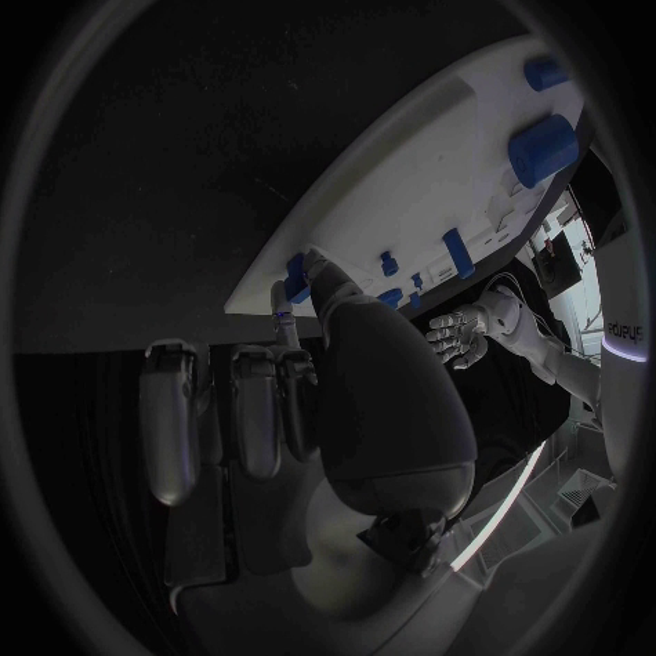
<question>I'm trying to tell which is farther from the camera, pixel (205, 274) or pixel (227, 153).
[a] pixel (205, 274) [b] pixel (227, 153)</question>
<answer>[a] pixel (205, 274)</answer>
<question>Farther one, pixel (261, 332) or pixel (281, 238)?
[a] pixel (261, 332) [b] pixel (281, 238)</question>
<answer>[a] pixel (261, 332)</answer>
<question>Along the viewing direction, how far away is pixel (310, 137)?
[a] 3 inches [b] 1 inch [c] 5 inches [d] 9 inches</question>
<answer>[a] 3 inches</answer>
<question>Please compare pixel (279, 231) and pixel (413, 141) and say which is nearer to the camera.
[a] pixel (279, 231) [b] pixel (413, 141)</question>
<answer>[b] pixel (413, 141)</answer>
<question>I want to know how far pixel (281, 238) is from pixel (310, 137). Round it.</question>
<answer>2 inches</answer>
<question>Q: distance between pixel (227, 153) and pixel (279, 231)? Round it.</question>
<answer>2 inches</answer>
